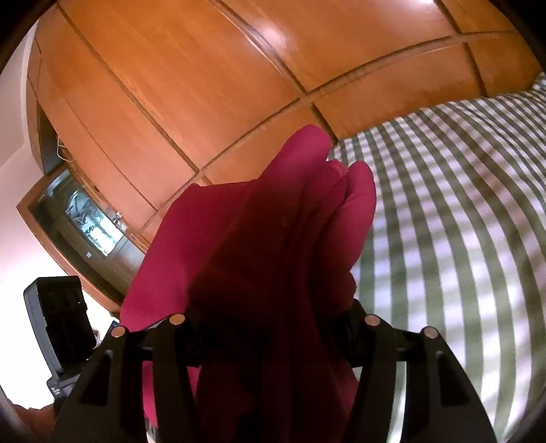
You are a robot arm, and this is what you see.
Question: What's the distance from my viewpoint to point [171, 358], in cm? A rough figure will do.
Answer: 6

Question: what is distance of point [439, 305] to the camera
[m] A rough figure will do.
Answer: 0.11

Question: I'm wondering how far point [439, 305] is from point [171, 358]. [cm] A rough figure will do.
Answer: 16

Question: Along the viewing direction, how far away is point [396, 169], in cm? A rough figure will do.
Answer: 24

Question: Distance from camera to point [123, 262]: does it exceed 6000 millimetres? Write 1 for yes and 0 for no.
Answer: 0

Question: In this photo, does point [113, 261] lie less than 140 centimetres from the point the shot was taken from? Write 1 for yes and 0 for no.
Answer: 0

